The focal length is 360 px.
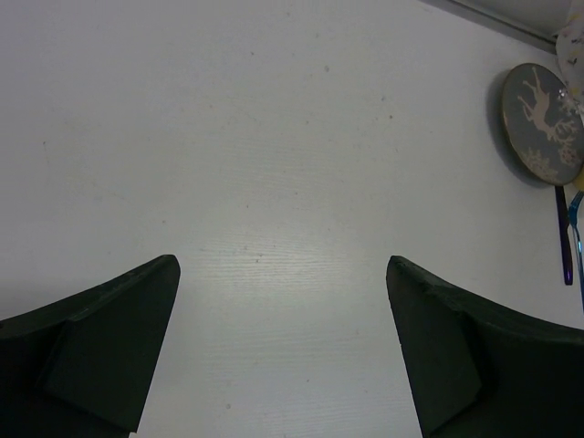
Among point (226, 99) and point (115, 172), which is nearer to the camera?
point (115, 172)

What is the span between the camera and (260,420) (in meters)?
0.34

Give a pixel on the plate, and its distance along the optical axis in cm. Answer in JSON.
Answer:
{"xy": [544, 123], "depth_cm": 59.9}

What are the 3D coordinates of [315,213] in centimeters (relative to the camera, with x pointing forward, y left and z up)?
(40.1, -2.3, 1.2)

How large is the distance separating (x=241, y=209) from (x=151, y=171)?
95mm

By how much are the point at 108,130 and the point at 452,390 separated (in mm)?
351

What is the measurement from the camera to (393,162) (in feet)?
1.52

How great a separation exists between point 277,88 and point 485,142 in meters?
0.34

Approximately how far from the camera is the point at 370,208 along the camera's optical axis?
0.43m

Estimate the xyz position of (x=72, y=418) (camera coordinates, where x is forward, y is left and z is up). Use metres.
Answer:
(0.081, 0.051, -0.045)

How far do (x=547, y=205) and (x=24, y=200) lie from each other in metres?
0.70

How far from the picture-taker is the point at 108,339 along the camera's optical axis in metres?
0.10

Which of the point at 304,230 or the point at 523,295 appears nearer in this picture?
the point at 304,230

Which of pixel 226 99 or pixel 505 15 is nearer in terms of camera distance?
pixel 226 99

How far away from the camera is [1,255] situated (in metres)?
0.29

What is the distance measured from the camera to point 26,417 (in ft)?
0.23

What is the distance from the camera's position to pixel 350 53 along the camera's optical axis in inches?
18.40

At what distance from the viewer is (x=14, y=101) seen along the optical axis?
1.008 ft
